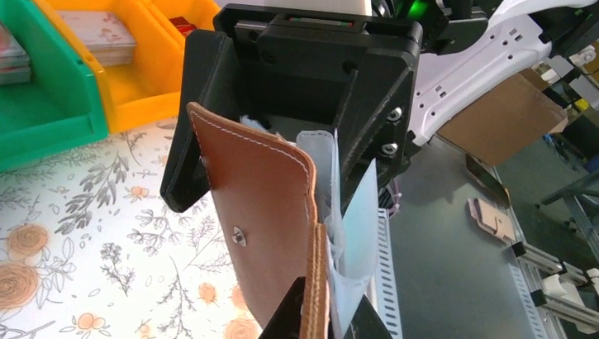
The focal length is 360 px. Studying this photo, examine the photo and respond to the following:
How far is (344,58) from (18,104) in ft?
1.27

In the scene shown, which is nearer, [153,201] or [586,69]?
[153,201]

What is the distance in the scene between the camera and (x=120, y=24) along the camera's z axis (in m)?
0.47

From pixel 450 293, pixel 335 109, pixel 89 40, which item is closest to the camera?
pixel 335 109

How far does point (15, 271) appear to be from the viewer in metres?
0.30

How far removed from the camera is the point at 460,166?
2.864 ft

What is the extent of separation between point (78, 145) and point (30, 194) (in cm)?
6.1

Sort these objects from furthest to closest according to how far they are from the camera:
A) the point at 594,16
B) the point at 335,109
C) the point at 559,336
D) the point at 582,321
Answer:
the point at 582,321, the point at 559,336, the point at 594,16, the point at 335,109

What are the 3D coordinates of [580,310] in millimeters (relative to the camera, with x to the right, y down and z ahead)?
(603, 302, 723)

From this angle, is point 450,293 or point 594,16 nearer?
point 594,16

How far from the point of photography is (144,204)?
39.5 centimetres

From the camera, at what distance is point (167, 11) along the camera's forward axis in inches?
20.87

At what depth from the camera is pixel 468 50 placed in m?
0.43

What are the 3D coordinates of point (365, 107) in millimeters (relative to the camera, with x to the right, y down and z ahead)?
(25, -23, 132)

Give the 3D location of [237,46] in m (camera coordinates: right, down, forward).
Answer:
(-0.031, -0.061, 0.180)

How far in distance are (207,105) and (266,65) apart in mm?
36

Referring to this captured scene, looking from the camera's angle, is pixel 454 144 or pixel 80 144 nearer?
pixel 80 144

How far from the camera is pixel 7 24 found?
38.9cm

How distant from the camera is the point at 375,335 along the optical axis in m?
0.06

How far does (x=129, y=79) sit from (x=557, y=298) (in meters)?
0.87

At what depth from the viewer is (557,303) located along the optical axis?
0.69 m

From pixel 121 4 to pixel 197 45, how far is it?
1.273 feet

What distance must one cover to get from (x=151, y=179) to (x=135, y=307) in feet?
0.47
